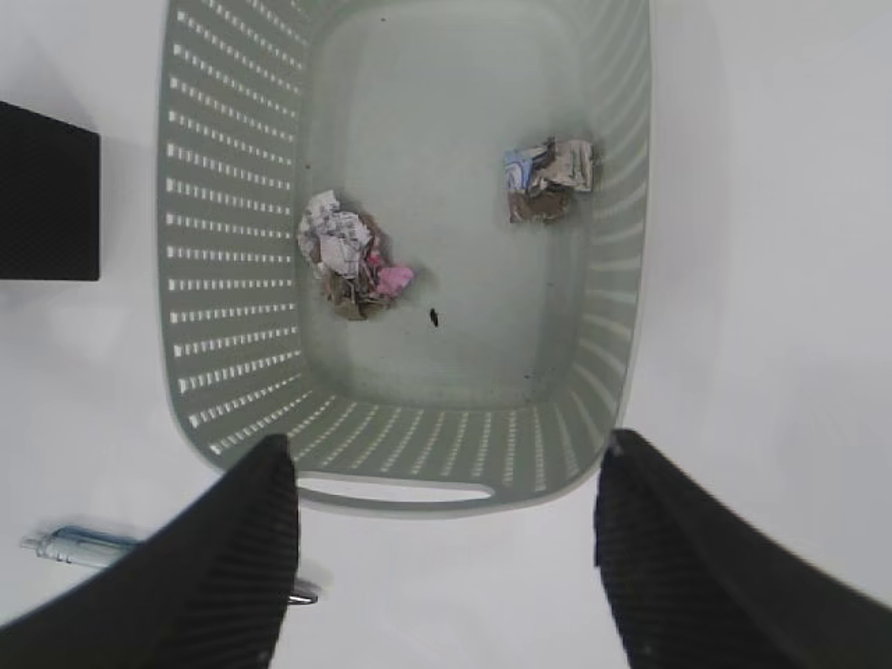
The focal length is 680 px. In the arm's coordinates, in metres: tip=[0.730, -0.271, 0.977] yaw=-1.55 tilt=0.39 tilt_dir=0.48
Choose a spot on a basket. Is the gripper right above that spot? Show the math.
Basket: at (225, 279)
Spot straight below the gripper: (511, 334)
Offset right in the image ≈ -0.105 m
Offset up in the image ≈ 0.026 m
Image right, in the arm's axes = (cos(yaw), sin(yaw)) = (cos(-1.55), sin(-1.55)) = (0.021, -1.000)
Image up, in the arm's axes = (-sin(yaw), cos(yaw)) = (1.000, 0.021)
Move = offset right × image right + offset up × image up = -0.105 × (0.021, -1.000) + 0.026 × (1.000, 0.021) = (0.024, 0.106) m
New position = tip + move = (0.730, -0.271) + (0.024, 0.106) = (0.754, -0.165) m
Length of the move = √(0.024² + 0.106²) = 0.109 m
Lined up (within 0.02 m)? 0.109 ≥ 0.02, so no
